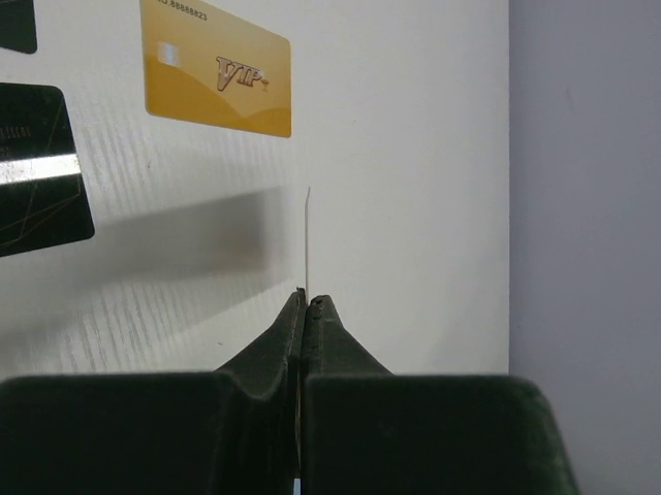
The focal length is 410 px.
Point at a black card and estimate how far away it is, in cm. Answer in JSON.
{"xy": [44, 208], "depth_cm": 13.6}
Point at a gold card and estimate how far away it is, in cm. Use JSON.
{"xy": [217, 69], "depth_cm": 18.7}
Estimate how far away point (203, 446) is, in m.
0.033
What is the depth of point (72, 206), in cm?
14.3
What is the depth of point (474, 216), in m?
0.485
